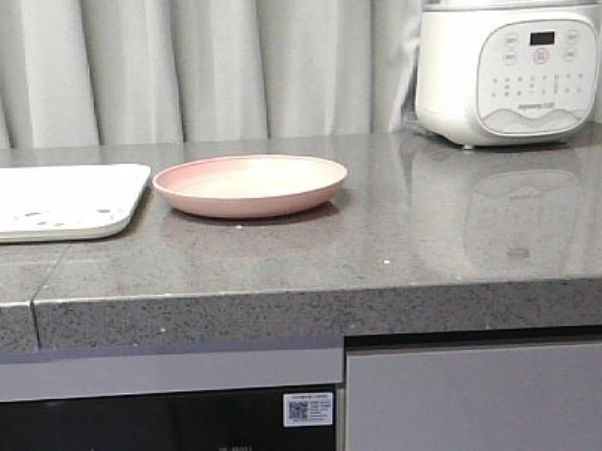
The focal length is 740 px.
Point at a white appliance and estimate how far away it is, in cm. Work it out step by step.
Location: (508, 66)
Edges: (419, 71), (598, 71)
Size in pixels = 598 - 419 = 179 px
True size ≈ 21.9 cm
Depth = focal length · true size / size in pixels = 740 · 21.9 / 179 = 90.5 cm
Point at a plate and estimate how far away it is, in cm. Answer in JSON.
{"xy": [246, 185], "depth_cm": 80.8}
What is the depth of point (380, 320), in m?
0.547
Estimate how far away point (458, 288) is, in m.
0.536
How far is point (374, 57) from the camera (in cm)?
109.9
